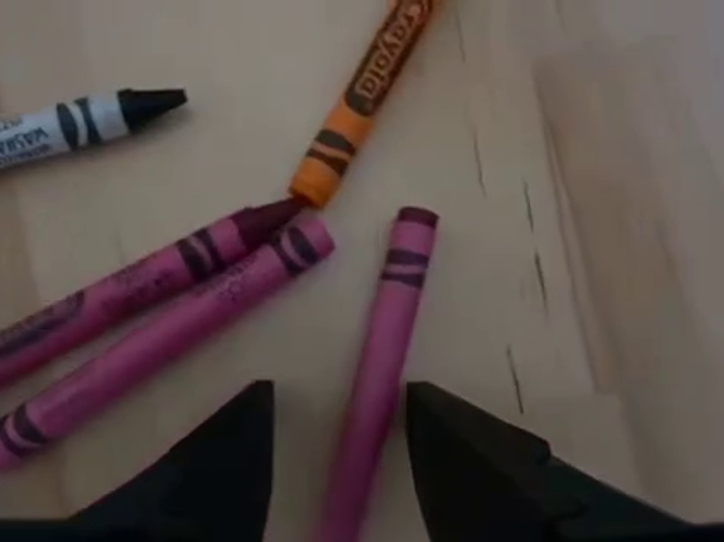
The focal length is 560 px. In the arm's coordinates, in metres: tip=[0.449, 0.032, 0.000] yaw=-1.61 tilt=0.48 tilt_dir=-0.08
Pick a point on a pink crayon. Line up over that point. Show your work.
Pink crayon: at (369, 378)
Spot straight below the gripper: (352, 411)
Offset right in the picture ≈ 0.003 m
Offset up in the picture ≈ 0.006 m
Picture right, in the arm's axes = (cos(yaw), sin(yaw)) = (cos(-1.61), sin(-1.61)) = (-0.039, -0.999)
Picture up, in the arm's axes = (-sin(yaw), cos(yaw)) = (0.999, -0.039)
Move = offset right × picture right + offset up × picture up = 0.003 × (-0.039, -0.999) + 0.006 × (0.999, -0.039) = (0.006, -0.003) m
New position = tip + move = (0.449, 0.032) + (0.006, -0.003) = (0.455, 0.029) m
Length of the move = √(0.006² + (-0.003)²) = 0.007 m
Lined up before the move (within 0.02 m)? 0.007 < 0.02, so yes
